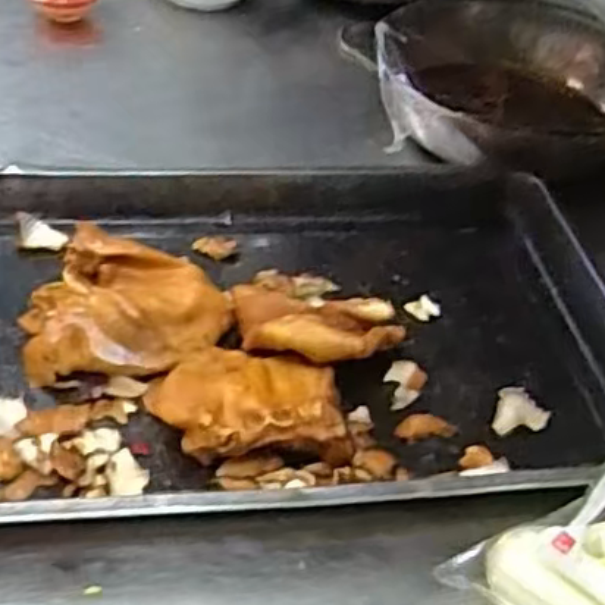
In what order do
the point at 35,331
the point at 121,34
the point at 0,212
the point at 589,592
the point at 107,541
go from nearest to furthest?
the point at 589,592, the point at 107,541, the point at 35,331, the point at 0,212, the point at 121,34

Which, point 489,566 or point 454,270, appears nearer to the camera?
point 489,566

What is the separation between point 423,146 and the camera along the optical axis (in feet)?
3.240

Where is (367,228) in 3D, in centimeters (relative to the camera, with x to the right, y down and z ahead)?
(6.3, -7.2, 90.4)

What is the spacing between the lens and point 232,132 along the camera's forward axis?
102.4 centimetres

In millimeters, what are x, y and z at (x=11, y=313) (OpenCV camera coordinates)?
(-256, 10, 759)

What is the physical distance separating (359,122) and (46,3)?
43.8 centimetres

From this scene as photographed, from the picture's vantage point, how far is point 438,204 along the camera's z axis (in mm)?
923

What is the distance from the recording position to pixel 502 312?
83.6 centimetres

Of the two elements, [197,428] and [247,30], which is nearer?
[197,428]

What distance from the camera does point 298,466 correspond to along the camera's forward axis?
2.140ft

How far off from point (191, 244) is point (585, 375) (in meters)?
0.375

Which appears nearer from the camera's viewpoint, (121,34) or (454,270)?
(454,270)

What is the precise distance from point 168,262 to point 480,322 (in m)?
0.289

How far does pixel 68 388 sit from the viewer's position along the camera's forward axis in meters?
0.700

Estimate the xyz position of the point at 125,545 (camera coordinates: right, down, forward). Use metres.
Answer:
(-0.125, 0.172, 0.604)

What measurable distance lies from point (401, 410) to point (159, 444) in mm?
203

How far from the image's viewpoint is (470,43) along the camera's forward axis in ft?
3.605

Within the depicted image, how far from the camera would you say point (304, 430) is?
625mm

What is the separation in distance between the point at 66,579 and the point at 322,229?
441 mm

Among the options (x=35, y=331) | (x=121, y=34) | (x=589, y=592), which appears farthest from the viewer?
(x=121, y=34)

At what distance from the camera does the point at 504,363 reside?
0.787 metres

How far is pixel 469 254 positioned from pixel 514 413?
21.9 cm
